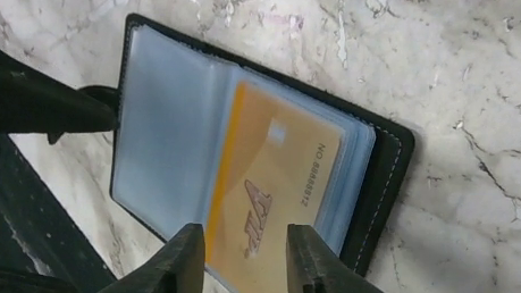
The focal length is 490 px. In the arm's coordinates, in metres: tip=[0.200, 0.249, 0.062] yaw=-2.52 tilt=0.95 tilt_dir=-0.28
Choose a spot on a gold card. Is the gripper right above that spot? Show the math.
Gold card: pixel (280, 148)
Where the gripper would land: (321, 206)
Offset right in the picture ≈ -0.018 m
Offset up in the picture ≈ 0.019 m
Picture right, in the arm's axes = (cos(yaw), sin(yaw)) = (cos(-2.52), sin(-2.52)) = (-0.813, -0.582)
Picture up, in the arm's axes = (-sin(yaw), cos(yaw)) = (0.582, -0.813)
Move = offset right × picture right + offset up × picture up = -0.018 × (-0.813, -0.582) + 0.019 × (0.582, -0.813) = (0.026, -0.005) m
Target = tip + move = (0.200, 0.249) + (0.026, -0.005) = (0.226, 0.244) m
Length of the move = √(0.026² + (-0.005)²) = 0.026 m
Lined up (within 0.02 m)? 0.026 ≥ 0.02, so no
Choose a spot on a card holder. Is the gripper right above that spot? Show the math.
Card holder: pixel (176, 85)
Where the gripper would land: (321, 206)
Offset right in the picture ≈ -0.079 m
Offset up in the picture ≈ 0.043 m
Picture right, in the arm's axes = (cos(yaw), sin(yaw)) = (cos(-2.52), sin(-2.52)) = (-0.813, -0.582)
Picture up, in the arm's axes = (-sin(yaw), cos(yaw)) = (0.582, -0.813)
Move = offset right × picture right + offset up × picture up = -0.079 × (-0.813, -0.582) + 0.043 × (0.582, -0.813) = (0.089, 0.011) m
Target = tip + move = (0.200, 0.249) + (0.089, 0.011) = (0.289, 0.260) m
Length of the move = √(0.089² + 0.011²) = 0.090 m
Lined up (within 0.02 m)? 0.090 ≥ 0.02, so no
